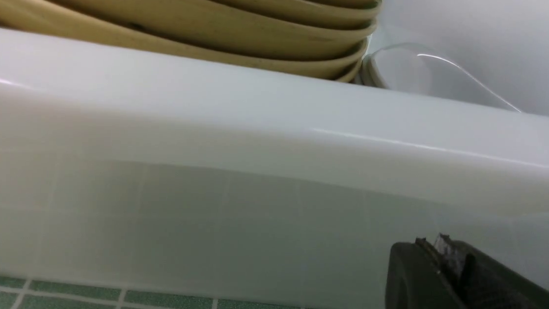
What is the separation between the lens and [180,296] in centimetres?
20.4

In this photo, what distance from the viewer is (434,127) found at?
0.422ft

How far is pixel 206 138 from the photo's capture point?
11.7cm

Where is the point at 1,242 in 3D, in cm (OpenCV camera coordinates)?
(-10.5, 3.4, 16.9)

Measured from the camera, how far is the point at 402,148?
12.2cm

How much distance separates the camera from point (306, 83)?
131 mm

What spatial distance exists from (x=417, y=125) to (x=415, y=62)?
178mm

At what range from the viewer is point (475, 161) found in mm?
124

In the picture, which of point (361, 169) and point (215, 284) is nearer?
point (361, 169)

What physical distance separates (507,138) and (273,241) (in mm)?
83

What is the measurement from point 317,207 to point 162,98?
60 mm

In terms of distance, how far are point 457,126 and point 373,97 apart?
2.6 centimetres

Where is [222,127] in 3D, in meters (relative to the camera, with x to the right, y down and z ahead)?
(-0.013, -0.007, 0.115)

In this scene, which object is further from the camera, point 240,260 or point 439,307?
point 240,260

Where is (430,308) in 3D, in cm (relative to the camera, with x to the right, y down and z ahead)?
(3.1, 3.1, 8.9)

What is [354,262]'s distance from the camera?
6.72 inches

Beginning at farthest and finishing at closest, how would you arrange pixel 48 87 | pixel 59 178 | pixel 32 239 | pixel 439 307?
1. pixel 32 239
2. pixel 59 178
3. pixel 48 87
4. pixel 439 307

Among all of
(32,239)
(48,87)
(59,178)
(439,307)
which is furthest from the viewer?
(32,239)

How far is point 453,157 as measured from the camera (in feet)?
0.404

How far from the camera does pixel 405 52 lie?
28.9 centimetres

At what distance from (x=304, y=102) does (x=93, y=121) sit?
0.056 metres

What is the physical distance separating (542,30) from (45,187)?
12.46 inches
